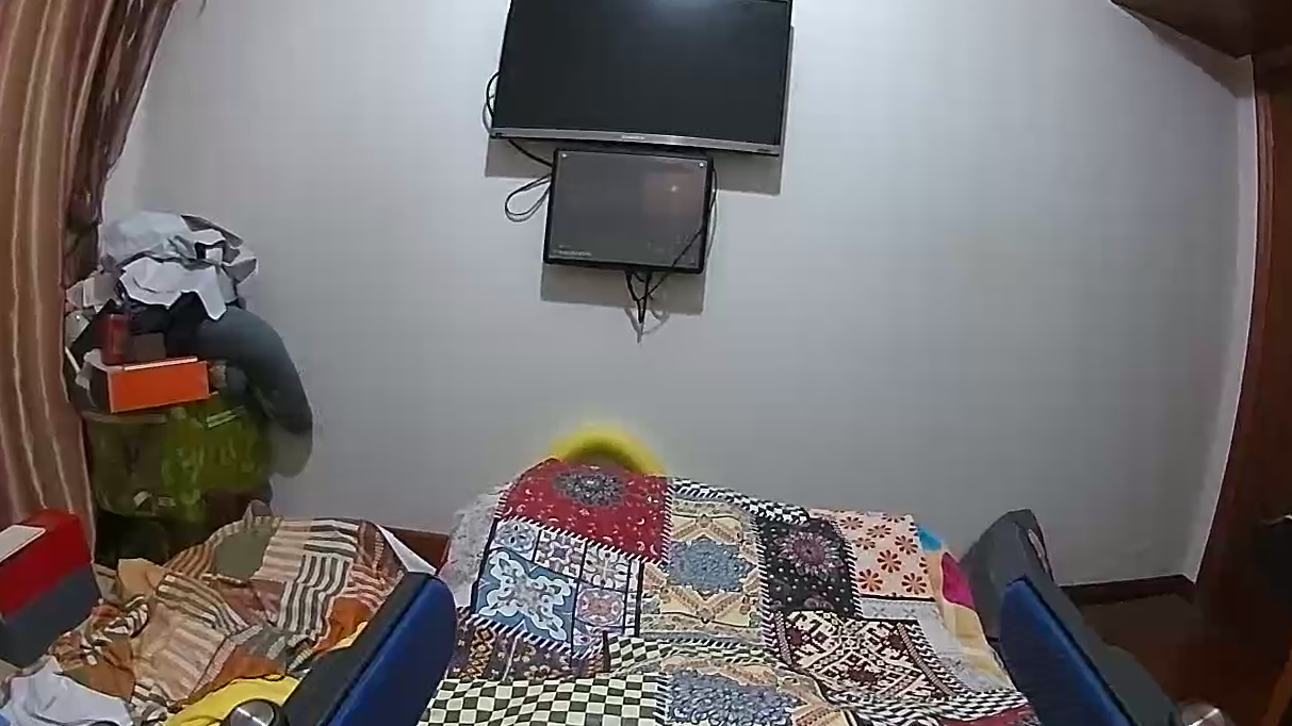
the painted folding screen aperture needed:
Can't see any painted folding screen.
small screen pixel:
(x=628, y=211)
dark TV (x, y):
(x=644, y=67)
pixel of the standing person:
No standing person visible.
